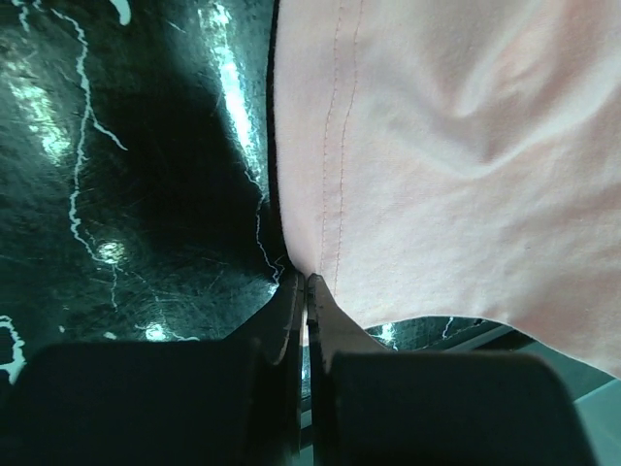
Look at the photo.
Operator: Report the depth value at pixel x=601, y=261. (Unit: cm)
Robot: Pixel x=601, y=261 sits about 17.9 cm away.
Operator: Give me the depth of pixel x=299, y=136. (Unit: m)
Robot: Estimated at 0.121 m.
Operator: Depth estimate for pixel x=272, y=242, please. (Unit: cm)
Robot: Around 13.9 cm.
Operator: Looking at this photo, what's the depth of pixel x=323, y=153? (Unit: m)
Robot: Estimated at 0.127 m.
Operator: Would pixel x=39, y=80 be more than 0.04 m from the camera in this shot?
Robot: Yep.
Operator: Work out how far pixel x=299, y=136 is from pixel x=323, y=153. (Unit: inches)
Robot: I get 0.4 in.
